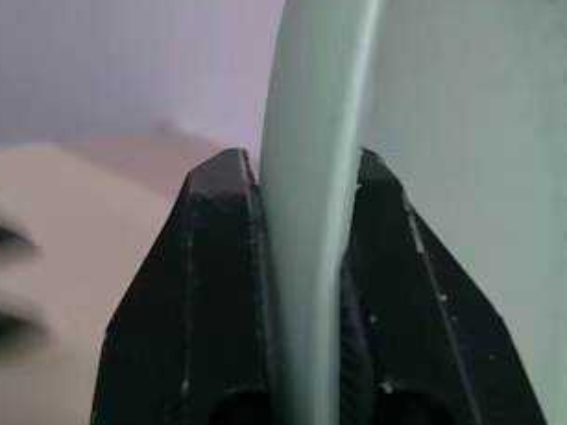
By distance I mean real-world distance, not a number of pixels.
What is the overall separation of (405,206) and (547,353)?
0.14 metres

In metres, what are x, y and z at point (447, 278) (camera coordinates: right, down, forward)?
(0.014, 0.006, 0.068)

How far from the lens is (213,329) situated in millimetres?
62

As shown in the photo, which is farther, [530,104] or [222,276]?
[530,104]

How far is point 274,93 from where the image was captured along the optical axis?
7.5 centimetres

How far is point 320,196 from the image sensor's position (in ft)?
0.22

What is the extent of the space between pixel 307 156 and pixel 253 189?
10 millimetres

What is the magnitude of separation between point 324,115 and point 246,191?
1.3 cm

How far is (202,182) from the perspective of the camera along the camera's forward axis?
7.5 centimetres

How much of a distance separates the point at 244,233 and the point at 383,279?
0.01 m

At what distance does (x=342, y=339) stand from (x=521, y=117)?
134 mm

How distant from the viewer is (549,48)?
18.7cm

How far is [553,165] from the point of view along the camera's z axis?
0.19 m

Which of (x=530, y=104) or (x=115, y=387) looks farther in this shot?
(x=530, y=104)

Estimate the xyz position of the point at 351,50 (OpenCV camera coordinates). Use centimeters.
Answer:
(0.6, -1.4, 6.5)

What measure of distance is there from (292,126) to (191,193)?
12 millimetres

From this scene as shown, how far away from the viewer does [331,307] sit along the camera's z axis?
0.215 ft

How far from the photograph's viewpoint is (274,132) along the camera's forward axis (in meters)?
0.07

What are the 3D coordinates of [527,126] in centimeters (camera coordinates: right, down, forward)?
(5.9, -2.1, 18.5)

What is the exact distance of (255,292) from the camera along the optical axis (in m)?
0.07
